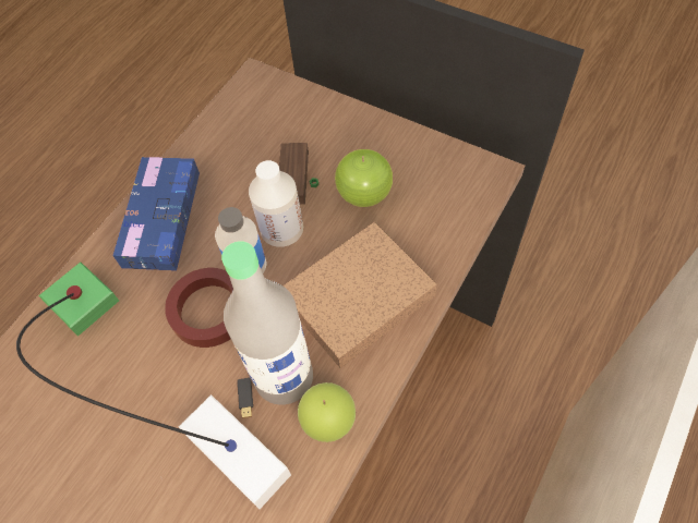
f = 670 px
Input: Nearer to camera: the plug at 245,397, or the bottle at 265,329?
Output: The bottle
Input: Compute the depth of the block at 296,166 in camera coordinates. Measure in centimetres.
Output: Roughly 99.3 centimeters
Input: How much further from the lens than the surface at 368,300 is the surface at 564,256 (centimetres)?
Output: Roughly 99.6 centimeters
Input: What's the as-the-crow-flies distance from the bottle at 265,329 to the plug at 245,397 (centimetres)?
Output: Roughly 20.4 centimeters
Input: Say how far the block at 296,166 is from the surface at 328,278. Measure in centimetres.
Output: Roughly 20.7 centimeters
